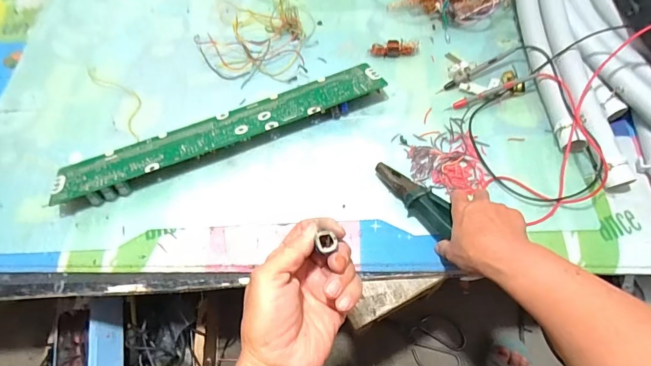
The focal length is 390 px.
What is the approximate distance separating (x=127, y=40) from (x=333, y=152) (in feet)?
1.482

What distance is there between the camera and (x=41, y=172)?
0.581 meters

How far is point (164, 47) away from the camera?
2.245ft

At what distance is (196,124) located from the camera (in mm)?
609

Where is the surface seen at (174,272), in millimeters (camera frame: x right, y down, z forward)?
(-201, 120, 513)

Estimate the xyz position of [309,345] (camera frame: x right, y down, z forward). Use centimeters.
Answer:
(-1.2, 11.9, 28.2)

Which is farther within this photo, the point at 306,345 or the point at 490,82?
the point at 490,82

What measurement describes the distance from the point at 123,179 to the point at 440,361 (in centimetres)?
60.7

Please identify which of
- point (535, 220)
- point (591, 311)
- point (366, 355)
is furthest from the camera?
point (366, 355)

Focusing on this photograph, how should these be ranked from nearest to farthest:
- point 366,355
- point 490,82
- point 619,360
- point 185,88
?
1. point 619,360
2. point 490,82
3. point 185,88
4. point 366,355

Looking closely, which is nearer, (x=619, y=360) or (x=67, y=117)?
(x=619, y=360)

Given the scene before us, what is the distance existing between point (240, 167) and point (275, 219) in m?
0.100

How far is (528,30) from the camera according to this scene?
62.3cm

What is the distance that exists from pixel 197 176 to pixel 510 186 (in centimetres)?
44.4

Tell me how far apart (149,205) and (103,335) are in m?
0.248

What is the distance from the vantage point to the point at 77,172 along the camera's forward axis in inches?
22.29

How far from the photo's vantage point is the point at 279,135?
58.8 cm

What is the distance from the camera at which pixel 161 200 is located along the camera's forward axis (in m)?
0.554

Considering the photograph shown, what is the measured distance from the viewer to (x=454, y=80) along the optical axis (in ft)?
1.985

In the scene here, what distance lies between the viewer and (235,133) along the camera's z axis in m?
0.568

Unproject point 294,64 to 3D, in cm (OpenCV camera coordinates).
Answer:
(-5.3, -19.9, 64.8)

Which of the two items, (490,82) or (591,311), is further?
(490,82)

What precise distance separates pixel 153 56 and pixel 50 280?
15.45 inches
